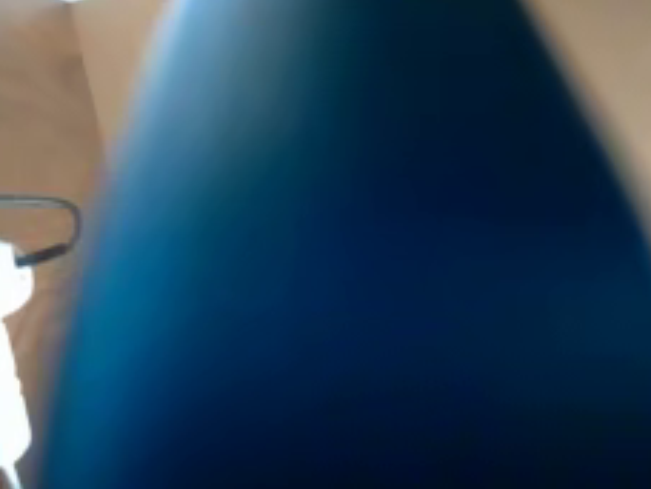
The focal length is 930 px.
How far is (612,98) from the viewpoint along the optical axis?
0.963 meters

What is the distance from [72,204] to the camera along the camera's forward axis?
928 mm

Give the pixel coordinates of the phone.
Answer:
(366, 384)

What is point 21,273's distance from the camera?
2.105 ft

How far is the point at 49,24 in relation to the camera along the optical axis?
0.982m

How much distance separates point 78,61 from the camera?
104.7 cm

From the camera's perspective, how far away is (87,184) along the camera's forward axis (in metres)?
0.988
